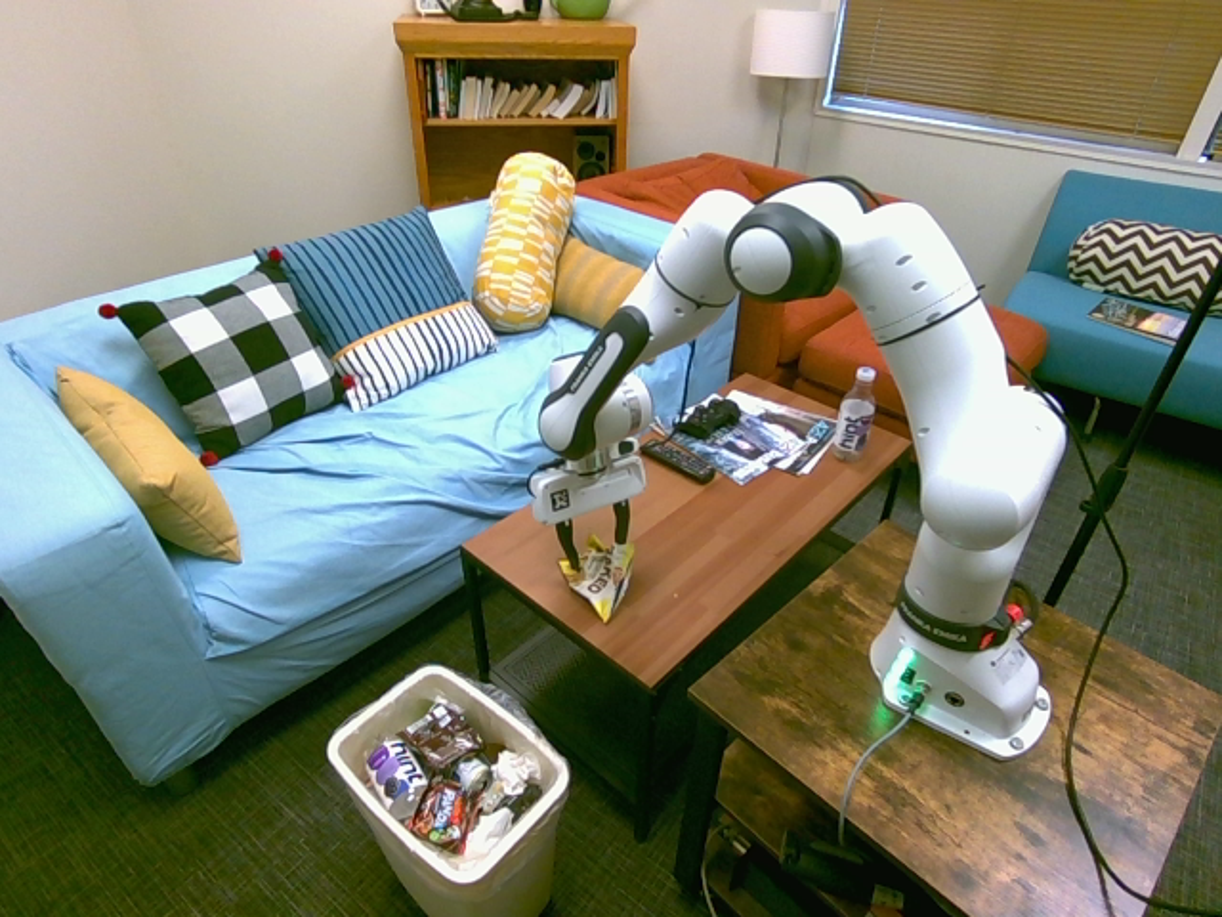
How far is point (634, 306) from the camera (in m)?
0.947
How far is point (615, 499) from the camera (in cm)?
124.7
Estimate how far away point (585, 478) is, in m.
1.199
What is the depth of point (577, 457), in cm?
105.7
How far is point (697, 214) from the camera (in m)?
0.879
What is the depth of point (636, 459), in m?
1.244
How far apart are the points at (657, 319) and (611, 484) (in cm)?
37.2
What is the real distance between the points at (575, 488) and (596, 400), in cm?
24.4
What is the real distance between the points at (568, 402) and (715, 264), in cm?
27.4
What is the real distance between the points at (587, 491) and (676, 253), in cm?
44.6
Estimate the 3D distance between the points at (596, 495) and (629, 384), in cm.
21.3
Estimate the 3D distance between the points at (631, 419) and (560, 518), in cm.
21.5
